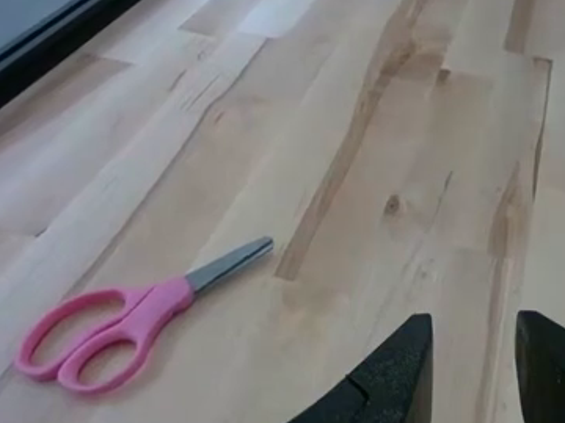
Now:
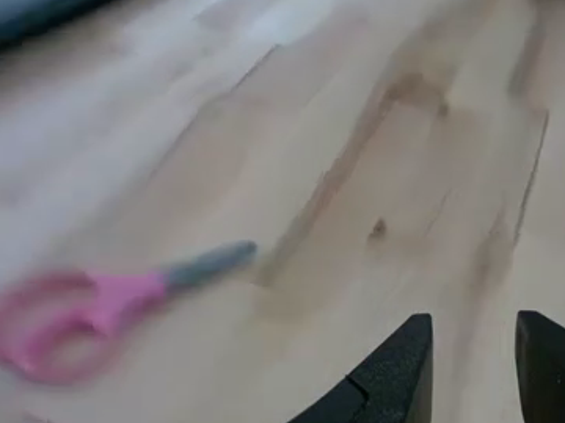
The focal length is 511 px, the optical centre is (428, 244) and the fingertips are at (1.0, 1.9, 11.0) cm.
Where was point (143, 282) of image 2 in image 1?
[169, 291]
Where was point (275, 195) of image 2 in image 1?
[286, 187]
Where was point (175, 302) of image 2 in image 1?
[204, 304]
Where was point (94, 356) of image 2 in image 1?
[131, 366]
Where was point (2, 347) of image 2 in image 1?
[43, 369]
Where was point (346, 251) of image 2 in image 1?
[363, 232]
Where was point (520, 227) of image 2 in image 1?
[536, 182]
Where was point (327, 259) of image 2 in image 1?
[344, 243]
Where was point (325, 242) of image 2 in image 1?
[341, 226]
